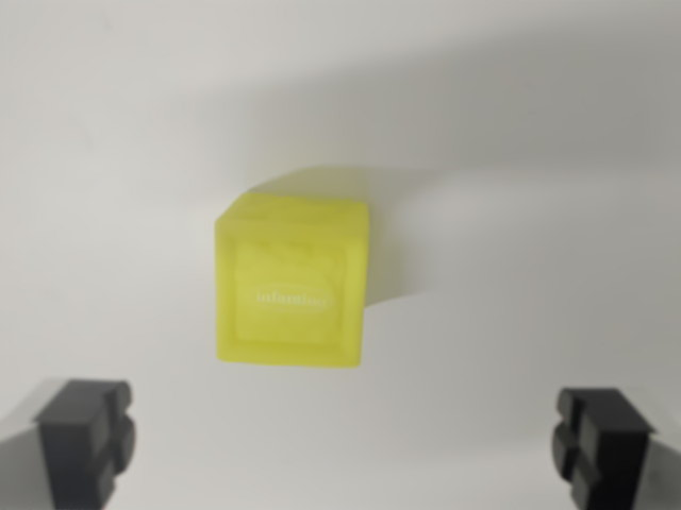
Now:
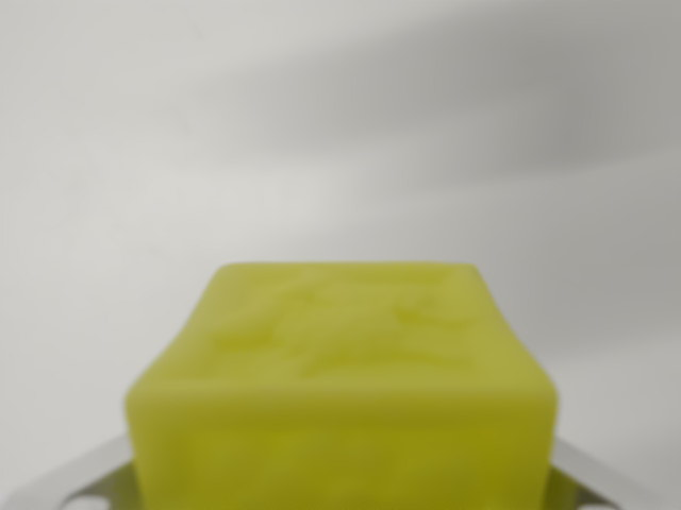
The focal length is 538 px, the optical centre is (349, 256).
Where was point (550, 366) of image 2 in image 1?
[537, 459]
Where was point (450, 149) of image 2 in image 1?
[427, 192]
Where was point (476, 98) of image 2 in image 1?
[463, 131]
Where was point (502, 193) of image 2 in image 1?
[490, 251]
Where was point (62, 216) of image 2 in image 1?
out of view
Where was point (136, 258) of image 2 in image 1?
[26, 303]
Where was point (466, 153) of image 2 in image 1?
[447, 199]
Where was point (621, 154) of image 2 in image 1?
[643, 212]
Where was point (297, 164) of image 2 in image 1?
[232, 199]
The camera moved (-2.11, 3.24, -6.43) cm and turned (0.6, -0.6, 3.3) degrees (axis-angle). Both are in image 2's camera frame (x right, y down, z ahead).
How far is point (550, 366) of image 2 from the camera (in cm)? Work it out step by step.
Same point in image 1: (537, 459)
Lens distortion: small
Corrected for the turn = (537, 459) rotated by (-0.6, 0.6, -3.3) degrees = (556, 455)
Parallax in y = 455 − 366 = 89 px
Pixels from centre = 455 − 256 = 199 px
Depth = (focal length × move down − pixels from centre × move ahead) / parallax = (538 × 3.24 − 199 × (-6.43)) / 89 = (1743.12 − (-1279.57)) / 89 = 3022.69 / 89 = 34.0 cm
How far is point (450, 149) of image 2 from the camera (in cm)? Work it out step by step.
Same point in image 1: (427, 192)
Lens distortion: small
Corrected for the turn = (427, 192) rotated by (-0.6, 0.6, -3.3) degrees = (429, 193)
Parallax in y = 193 − 149 = 44 px
Pixels from centre = 193 − 256 = -63 px
Depth = (focal length × move down − pixels from centre × move ahead) / parallax = (538 × 3.24 − (-63) × (-6.43)) / 44 = (1743.12 − 405.09) / 44 = 1338.03 / 44 = 30.4 cm
